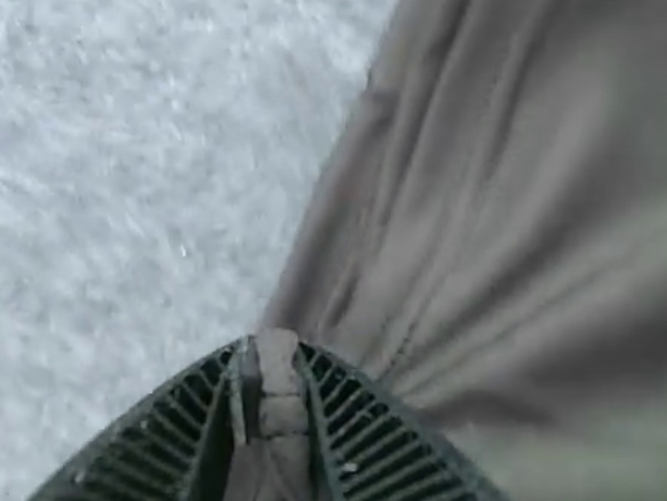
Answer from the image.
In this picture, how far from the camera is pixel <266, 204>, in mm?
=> 158mm
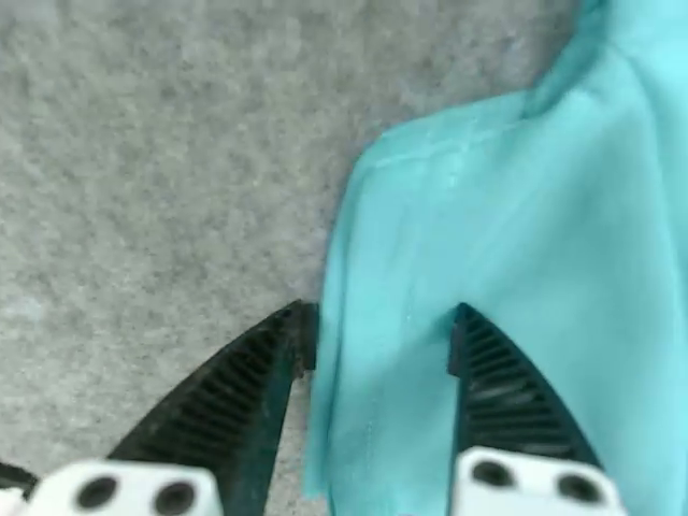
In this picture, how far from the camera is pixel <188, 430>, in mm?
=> 88mm
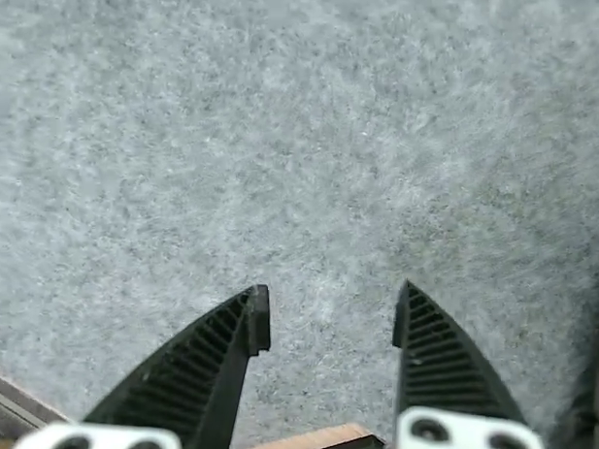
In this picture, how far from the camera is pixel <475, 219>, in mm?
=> 186mm
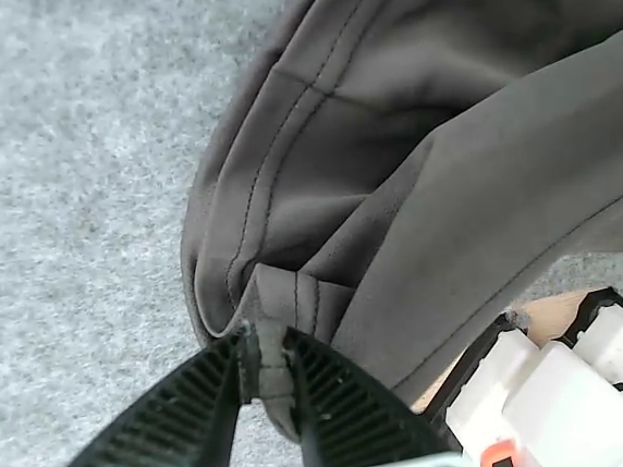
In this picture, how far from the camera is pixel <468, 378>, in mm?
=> 232mm
